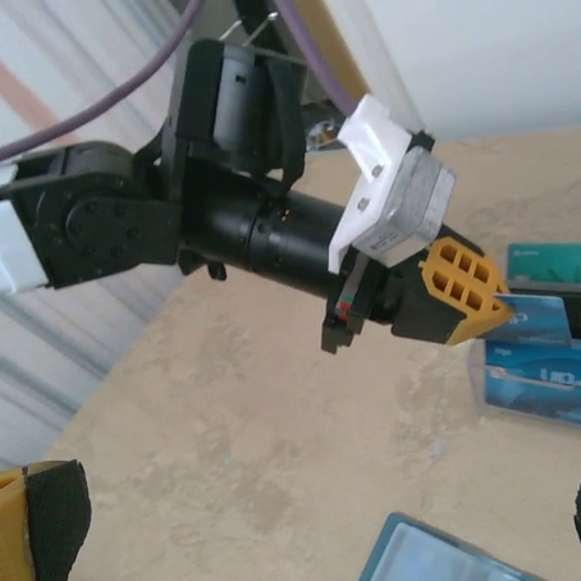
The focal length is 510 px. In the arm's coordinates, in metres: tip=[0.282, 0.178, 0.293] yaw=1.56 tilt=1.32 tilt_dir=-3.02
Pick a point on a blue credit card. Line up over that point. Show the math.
Blue credit card: pixel (538, 320)
Where the gripper would land: below the picture
Offset right in the picture: about 0.049 m
Offset up in the picture: about 0.164 m
Picture right, in the arm's axes = (cos(yaw), sin(yaw)) = (cos(1.56), sin(1.56)) = (0.011, 1.000)
Picture up, in the arm's axes = (-sin(yaw), cos(yaw)) = (-1.000, 0.011)
Move = offset right * picture right + offset up * picture up = 0.049 * (0.011, 1.000) + 0.164 * (-1.000, 0.011) = (-0.163, 0.051) m
Target = tip + move = (0.282, 0.178) + (-0.163, 0.051) = (0.119, 0.229) m
Length of the move = sqrt((-0.163)^2 + 0.051^2) = 0.171 m
Lined up already (within 0.02 m)? 0.171 >= 0.02, so no
